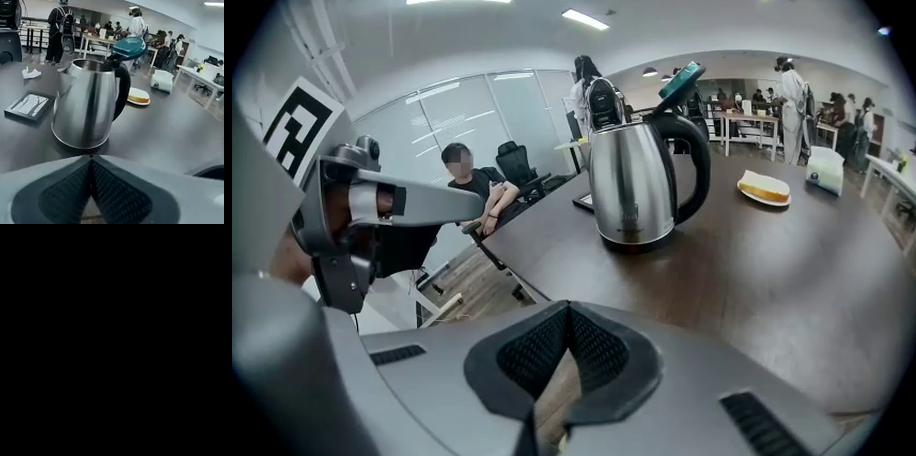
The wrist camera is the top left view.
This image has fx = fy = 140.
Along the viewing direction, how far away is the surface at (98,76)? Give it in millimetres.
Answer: The surface at (98,76) is at a depth of 267 millimetres.
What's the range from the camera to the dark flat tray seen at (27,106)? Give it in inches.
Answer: The dark flat tray seen at (27,106) lies at roughly 16.0 inches from the camera.
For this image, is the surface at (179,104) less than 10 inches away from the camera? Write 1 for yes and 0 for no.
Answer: 0
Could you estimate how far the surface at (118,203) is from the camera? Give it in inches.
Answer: From where the picture was taken, the surface at (118,203) is about 3.2 inches away.
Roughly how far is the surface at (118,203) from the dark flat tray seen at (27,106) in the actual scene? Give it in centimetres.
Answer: The direct distance between the surface at (118,203) and the dark flat tray seen at (27,106) works out to 43.6 centimetres.
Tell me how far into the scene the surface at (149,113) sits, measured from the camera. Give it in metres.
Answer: The surface at (149,113) appears at a camera distance of 0.601 metres.
